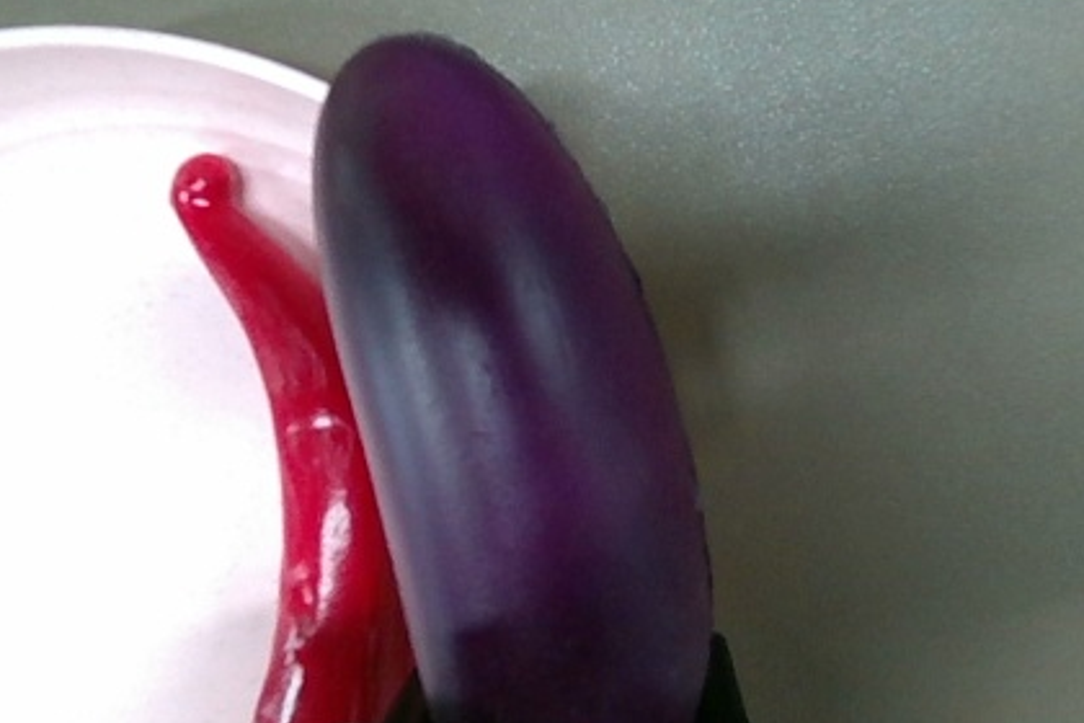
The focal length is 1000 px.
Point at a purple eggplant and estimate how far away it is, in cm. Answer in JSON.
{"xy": [504, 360], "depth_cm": 11.7}
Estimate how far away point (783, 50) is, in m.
0.171
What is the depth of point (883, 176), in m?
0.173
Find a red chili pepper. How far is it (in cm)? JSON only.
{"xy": [341, 659], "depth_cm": 15.9}
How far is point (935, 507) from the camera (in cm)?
18.0
